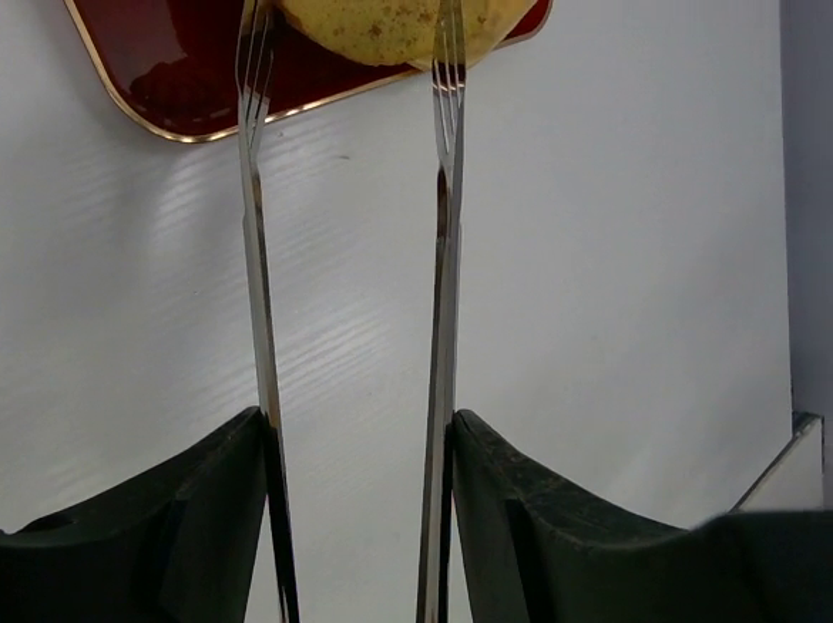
Q1. What distance along the pointing axis separates the jaws from the red tray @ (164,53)?
A1. 13.2 centimeters

Q2. How much left-right adjustment before the fingers are lined up with the red tray?
A2. 7.4 centimeters to the left

